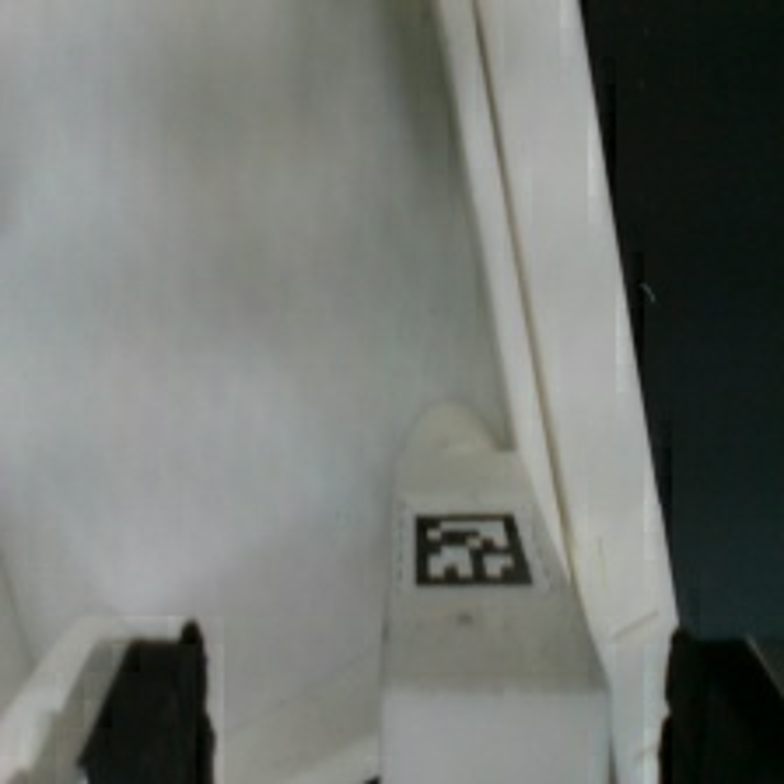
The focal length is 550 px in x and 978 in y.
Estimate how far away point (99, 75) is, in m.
0.152
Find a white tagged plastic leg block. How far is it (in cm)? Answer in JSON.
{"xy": [495, 673], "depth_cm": 7.6}
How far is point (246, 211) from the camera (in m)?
0.155
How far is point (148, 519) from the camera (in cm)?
16.7
